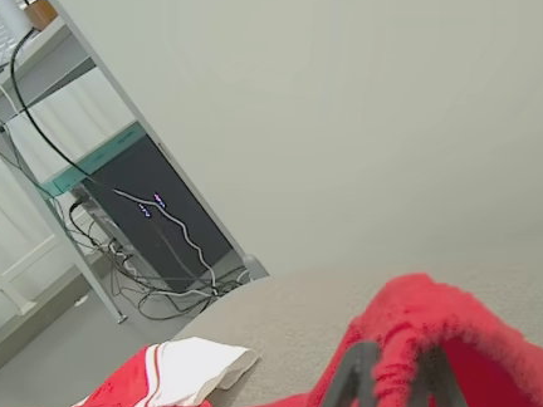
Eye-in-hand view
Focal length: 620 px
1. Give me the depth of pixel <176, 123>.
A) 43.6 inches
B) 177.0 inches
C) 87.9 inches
A
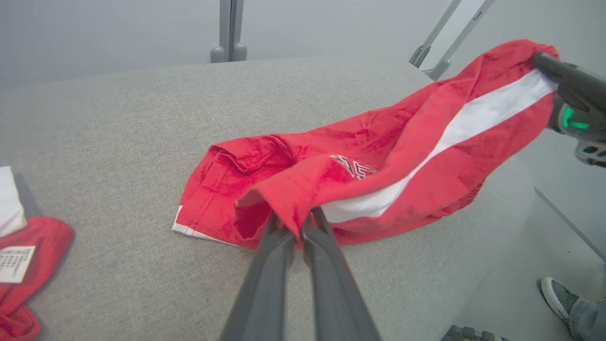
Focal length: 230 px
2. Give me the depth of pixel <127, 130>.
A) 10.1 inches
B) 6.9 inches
A
